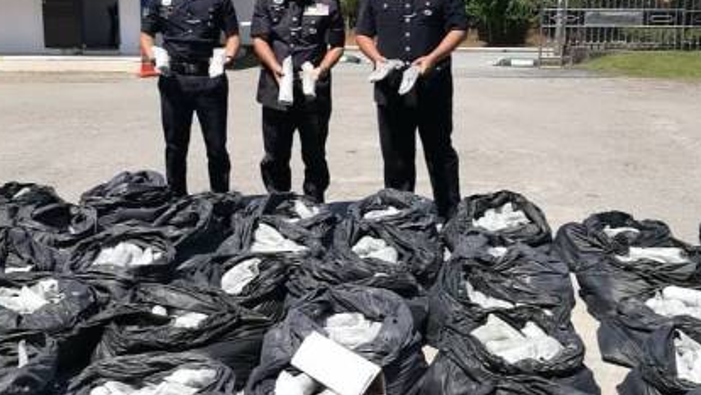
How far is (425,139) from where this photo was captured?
5.37m

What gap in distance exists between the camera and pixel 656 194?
6761 millimetres

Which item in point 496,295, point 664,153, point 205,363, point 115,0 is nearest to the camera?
point 205,363

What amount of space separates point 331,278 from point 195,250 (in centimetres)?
115

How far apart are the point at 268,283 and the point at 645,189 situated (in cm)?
422

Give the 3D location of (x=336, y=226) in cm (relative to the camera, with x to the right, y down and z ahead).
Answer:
(-8, 17, 479)

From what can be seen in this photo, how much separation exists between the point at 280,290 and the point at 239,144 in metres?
5.03

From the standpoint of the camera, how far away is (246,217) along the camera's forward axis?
471 cm

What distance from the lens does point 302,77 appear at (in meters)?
5.11

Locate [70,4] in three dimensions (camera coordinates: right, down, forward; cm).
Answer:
(-621, -428, 1824)

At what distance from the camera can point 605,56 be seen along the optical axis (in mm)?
17089

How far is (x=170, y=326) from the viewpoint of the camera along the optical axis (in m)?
3.47

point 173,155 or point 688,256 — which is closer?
point 688,256

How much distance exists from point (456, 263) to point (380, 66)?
1473 mm

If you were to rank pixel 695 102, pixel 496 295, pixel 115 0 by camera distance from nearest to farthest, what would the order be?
pixel 496 295
pixel 695 102
pixel 115 0

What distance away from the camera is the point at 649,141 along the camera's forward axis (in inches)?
355

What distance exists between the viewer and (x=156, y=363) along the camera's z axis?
10.3 ft

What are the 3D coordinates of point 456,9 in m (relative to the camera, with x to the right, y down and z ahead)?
(0.65, -1.16, 5.07)

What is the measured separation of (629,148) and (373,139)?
269cm

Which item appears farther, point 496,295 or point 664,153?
point 664,153

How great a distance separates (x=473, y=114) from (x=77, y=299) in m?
7.89

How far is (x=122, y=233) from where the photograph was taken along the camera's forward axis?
14.5 ft

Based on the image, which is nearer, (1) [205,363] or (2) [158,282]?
(1) [205,363]
